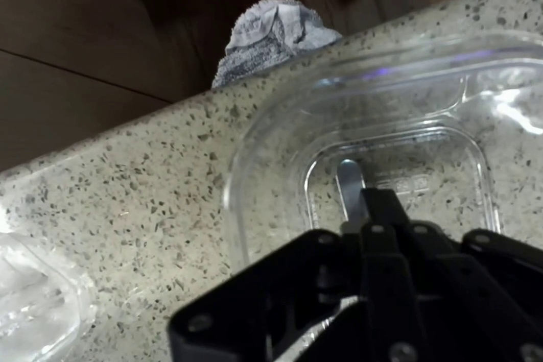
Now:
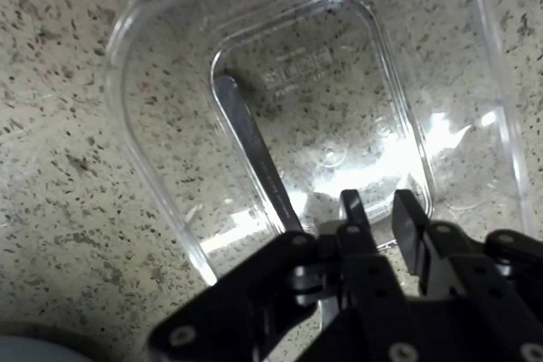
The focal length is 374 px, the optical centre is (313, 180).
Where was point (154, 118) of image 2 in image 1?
hidden
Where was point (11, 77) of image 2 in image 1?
[187, 241]
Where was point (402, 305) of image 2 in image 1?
on the gripper
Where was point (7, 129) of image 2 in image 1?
[169, 288]
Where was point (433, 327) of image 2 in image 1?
on the gripper
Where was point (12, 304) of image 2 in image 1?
out of view
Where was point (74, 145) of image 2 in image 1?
hidden
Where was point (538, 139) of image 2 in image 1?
out of view
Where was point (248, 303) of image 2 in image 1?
on the gripper
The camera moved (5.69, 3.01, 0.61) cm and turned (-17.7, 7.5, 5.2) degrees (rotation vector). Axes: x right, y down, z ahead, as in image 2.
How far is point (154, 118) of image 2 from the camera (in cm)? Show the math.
In image 1: hidden, so can't triangulate
Depth ≈ 20.0 cm
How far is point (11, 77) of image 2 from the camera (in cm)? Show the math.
In image 1: (187, 241)
Lens distortion: small
Without the rotation = (187, 241) rotated by (17.7, -7.5, -5.2) degrees = (132, 139)
Parallax in x = 132 - 11 = 121 px
Pixels from centre = 132 - 313 = -181 px
Depth = (focal length * move right - pixels from centre * move ahead) / parallax = (374 * 5.69 - (-181) * 0.61) / 121 = (2128.06 - (-110.41)) / 121 = 2238.47 / 121 = 18.5 cm
